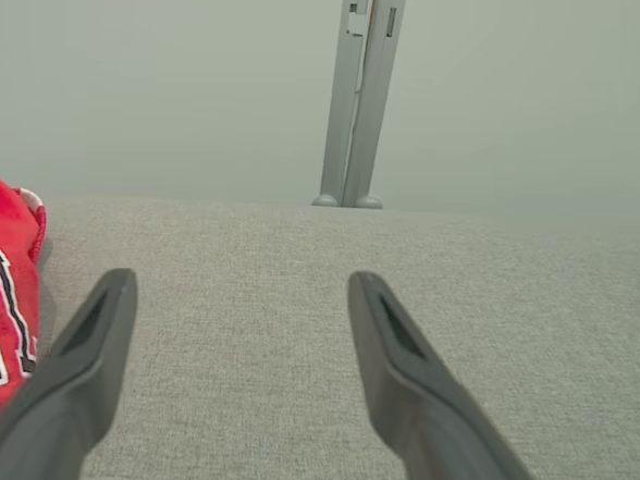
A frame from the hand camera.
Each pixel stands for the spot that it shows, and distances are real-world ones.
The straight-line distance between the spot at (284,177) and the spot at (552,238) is 417 millimeters.
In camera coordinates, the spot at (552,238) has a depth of 449 millimeters.
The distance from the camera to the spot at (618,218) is 872 millimeters.
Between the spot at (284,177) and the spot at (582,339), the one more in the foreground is the spot at (582,339).
